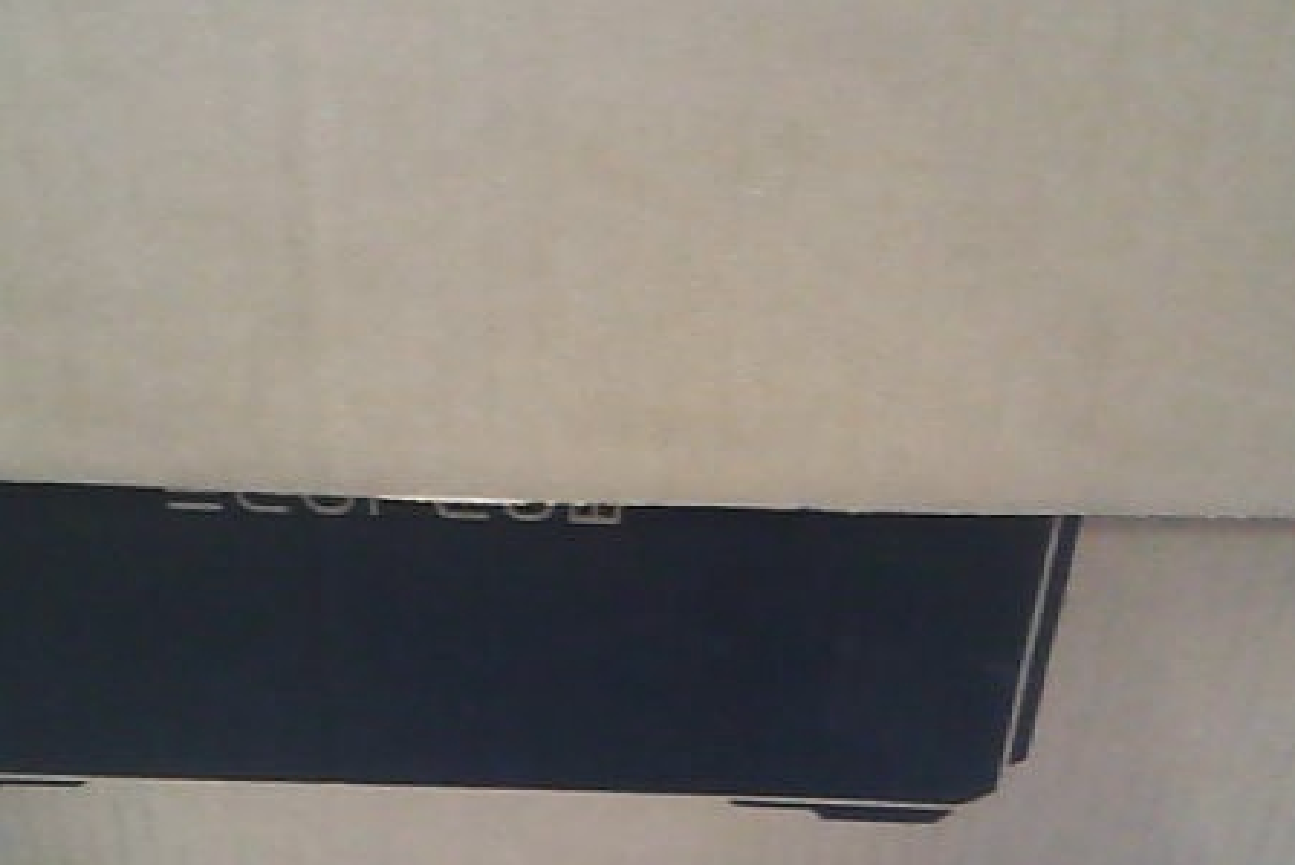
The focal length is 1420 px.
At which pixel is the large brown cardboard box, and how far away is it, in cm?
(1068, 426), 24.0 cm
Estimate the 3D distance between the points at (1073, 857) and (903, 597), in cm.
7.8
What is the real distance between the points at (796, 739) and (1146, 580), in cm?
7.5
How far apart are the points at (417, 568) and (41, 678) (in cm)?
8.0
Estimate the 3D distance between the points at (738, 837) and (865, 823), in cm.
2.7
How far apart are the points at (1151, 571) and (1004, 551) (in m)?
0.029
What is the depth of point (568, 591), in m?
0.273
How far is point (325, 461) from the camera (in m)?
0.241
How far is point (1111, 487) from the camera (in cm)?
24.8
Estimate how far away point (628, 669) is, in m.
0.282
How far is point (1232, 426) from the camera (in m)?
0.242
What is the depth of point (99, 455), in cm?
24.0
